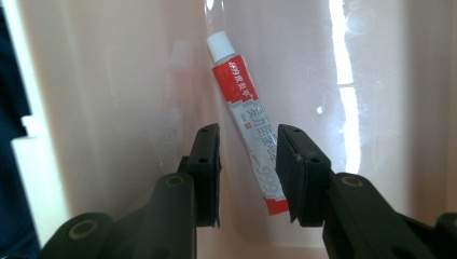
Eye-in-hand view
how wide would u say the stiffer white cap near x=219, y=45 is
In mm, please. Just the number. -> 13
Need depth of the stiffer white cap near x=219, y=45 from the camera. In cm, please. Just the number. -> 15
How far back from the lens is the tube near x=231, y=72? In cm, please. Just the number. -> 15
